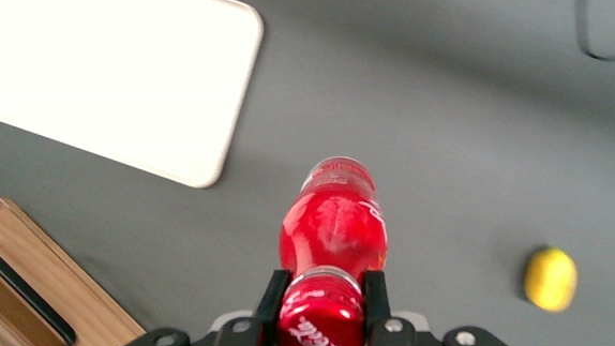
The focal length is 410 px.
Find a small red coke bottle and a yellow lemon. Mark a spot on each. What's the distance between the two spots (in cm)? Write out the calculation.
Small red coke bottle: at (332, 231), depth ≈ 16.4 cm
Yellow lemon: at (551, 279), depth ≈ 56.3 cm
Difference in the image plane ≈ 31.9 cm
Depth difference = 56.3 − 16.4 = 39.9 cm
Total distance = √(difference in the image plane² + depth difference²) = √(31.9² + 39.9²) = 51.1 cm
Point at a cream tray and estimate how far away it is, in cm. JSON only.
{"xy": [118, 56], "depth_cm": 58.0}
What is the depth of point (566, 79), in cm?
57.6
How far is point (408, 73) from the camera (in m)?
0.578
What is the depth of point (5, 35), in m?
0.579
